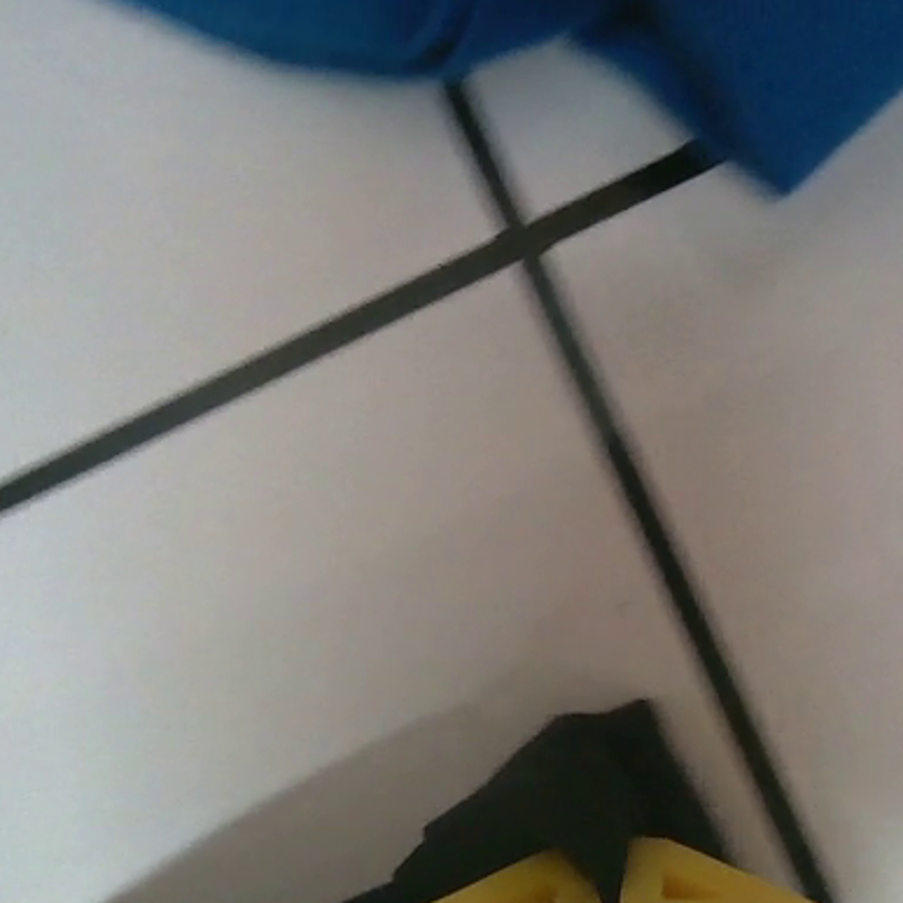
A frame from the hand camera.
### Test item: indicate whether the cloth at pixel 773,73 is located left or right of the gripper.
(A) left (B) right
(B)

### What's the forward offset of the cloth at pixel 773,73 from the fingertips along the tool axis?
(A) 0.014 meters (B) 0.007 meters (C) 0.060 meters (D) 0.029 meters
(D)

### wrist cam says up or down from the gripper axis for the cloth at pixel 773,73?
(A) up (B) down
(A)

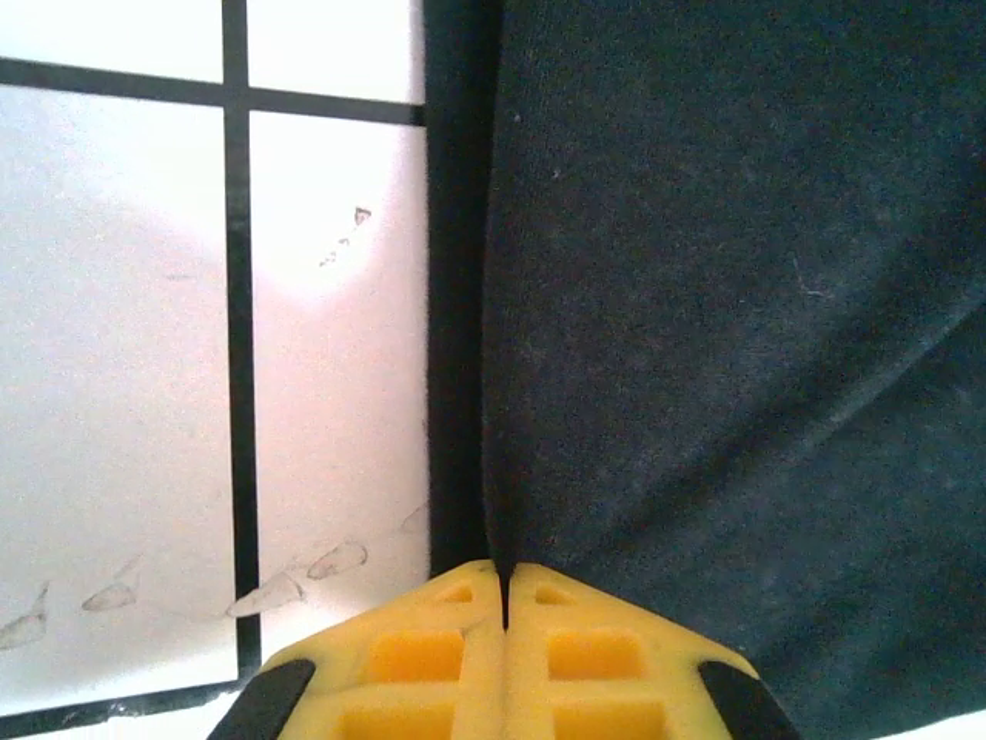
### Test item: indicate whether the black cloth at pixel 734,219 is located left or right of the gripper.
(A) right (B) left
(A)

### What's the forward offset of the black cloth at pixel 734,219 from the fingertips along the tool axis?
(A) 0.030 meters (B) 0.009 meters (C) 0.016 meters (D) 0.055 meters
(D)

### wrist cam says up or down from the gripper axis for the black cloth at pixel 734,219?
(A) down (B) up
(B)

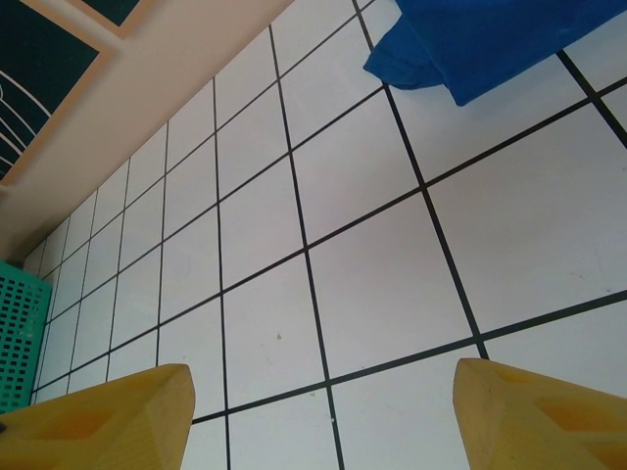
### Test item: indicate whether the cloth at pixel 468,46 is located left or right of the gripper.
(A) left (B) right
(B)

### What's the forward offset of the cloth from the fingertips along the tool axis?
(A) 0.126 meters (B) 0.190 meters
(B)

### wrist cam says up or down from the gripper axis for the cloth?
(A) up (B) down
(A)

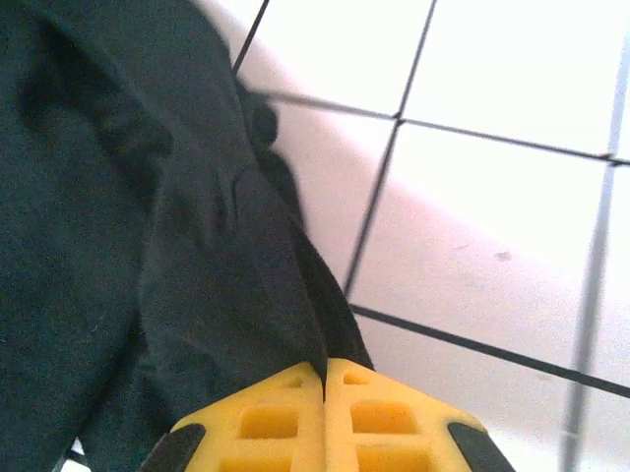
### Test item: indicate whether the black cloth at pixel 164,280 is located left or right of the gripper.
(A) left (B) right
(A)

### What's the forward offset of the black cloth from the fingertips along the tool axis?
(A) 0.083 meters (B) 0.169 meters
(A)

